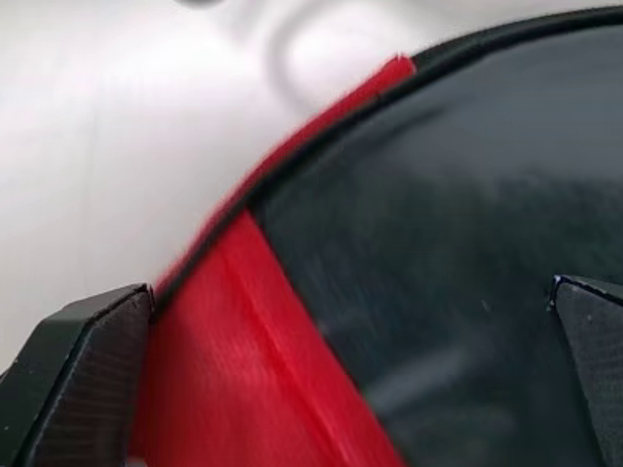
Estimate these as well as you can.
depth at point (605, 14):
13.8cm
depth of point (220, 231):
10.8cm
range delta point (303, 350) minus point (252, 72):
-5.3cm
